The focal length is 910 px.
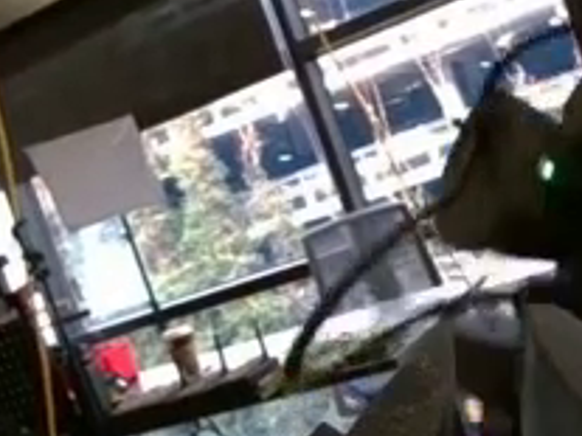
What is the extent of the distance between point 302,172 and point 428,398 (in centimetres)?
340.6

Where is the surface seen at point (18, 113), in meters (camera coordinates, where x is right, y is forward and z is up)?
(-1.110, 3.855, 0.430)

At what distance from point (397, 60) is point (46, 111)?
1480 millimetres

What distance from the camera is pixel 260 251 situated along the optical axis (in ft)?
11.80

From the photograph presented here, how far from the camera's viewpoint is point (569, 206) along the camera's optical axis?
1.356 feet

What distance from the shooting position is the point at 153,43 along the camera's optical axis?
11.826 feet

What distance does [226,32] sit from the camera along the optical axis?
3.49 m

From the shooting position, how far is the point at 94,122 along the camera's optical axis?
147.58 inches

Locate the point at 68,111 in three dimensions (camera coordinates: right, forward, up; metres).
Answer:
(-0.888, 3.779, 0.434)

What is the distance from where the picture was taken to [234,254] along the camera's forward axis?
3.64 meters

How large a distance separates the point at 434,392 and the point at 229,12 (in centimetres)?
349.7

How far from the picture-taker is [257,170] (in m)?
3.54

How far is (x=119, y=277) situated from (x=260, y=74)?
1.04 meters

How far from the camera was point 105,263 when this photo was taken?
12.565 feet

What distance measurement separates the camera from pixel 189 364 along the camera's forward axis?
2.56 meters

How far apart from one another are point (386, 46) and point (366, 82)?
153 millimetres

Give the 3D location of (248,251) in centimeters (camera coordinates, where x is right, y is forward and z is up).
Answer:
(-15.5, 361.1, -13.1)

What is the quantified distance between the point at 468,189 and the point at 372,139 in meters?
2.99
